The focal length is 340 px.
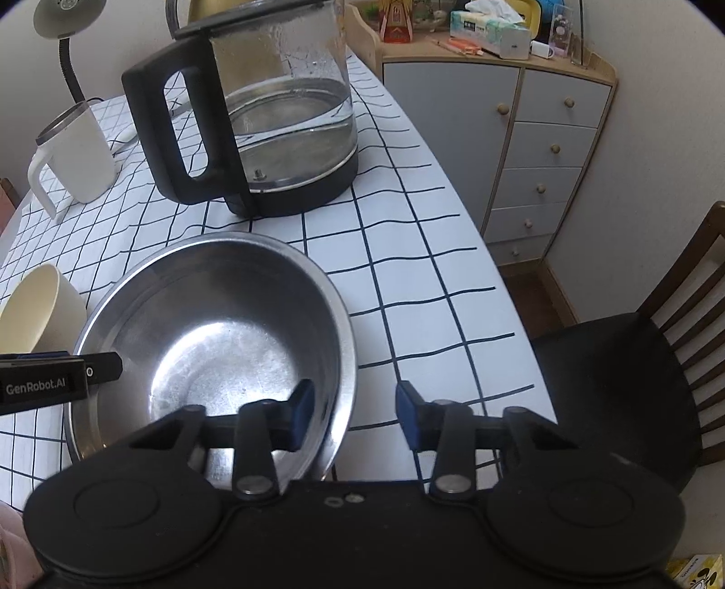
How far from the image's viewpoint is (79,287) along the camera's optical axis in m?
0.27

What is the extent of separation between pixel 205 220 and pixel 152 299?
5.09 inches

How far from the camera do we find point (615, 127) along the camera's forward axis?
22.54 inches

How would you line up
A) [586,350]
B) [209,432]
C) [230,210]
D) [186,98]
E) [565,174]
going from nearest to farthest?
[209,432], [230,210], [186,98], [586,350], [565,174]

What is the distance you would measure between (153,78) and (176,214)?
19.1 cm

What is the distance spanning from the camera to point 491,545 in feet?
0.13

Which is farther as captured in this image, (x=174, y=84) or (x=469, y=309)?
(x=174, y=84)

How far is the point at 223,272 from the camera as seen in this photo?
0.20m

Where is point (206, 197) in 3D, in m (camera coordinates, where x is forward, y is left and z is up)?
(0.231, 0.115, 0.084)

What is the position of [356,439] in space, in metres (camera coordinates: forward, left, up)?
(0.185, 0.000, -0.077)

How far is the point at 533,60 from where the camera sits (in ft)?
1.62

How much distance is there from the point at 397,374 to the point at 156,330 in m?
0.16

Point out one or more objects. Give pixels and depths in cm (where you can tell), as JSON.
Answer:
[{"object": "glass kettle", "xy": [271, 127]}, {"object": "white mug", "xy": [76, 153]}, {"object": "large steel bowl", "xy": [226, 326], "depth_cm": 20.1}, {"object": "drawer cabinet", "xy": [543, 150], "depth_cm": 67.5}, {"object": "dark chair", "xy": [635, 385], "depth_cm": 46.6}, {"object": "smaller cream bowl", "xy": [32, 312]}]

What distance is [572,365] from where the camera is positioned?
50.1 centimetres

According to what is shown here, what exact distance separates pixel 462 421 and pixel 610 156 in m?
0.95

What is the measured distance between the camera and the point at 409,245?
0.846 ft

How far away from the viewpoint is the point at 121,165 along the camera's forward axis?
0.39 metres

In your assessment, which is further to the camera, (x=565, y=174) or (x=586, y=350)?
(x=565, y=174)
